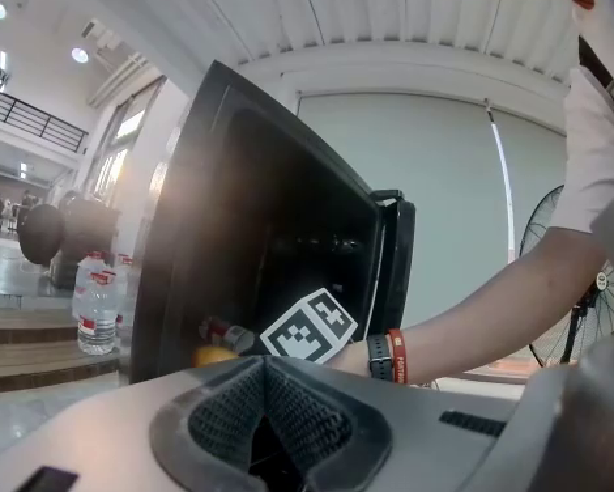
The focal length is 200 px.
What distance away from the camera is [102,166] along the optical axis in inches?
122.15

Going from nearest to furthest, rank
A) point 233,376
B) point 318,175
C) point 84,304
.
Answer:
point 233,376 → point 318,175 → point 84,304

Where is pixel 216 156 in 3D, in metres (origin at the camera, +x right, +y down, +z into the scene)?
(-0.074, -0.078, 0.149)

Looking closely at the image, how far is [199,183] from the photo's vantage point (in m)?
0.138

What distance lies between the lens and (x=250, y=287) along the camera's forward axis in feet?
1.787

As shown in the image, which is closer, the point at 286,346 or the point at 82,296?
the point at 286,346

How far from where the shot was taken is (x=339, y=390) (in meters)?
0.070

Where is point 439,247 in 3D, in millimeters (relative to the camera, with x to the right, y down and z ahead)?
(969, 3, 1370)

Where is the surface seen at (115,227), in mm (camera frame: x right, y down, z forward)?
(-1982, -242, 1488)

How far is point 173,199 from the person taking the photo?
4.80 inches

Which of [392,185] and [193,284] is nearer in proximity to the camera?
[193,284]

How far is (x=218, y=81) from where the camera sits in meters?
0.143

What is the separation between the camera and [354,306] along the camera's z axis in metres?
0.383

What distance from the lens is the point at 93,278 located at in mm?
795

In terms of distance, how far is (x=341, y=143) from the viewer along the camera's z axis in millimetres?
1678

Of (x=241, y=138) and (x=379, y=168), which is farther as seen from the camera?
(x=379, y=168)

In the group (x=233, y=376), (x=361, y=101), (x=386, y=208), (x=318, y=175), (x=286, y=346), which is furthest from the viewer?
(x=361, y=101)

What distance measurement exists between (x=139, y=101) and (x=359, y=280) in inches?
246.80

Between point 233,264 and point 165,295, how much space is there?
393 millimetres

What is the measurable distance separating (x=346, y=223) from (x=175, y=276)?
345mm

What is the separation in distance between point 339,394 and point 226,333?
395mm

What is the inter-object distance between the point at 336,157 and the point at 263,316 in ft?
1.451

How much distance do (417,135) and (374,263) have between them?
1732mm
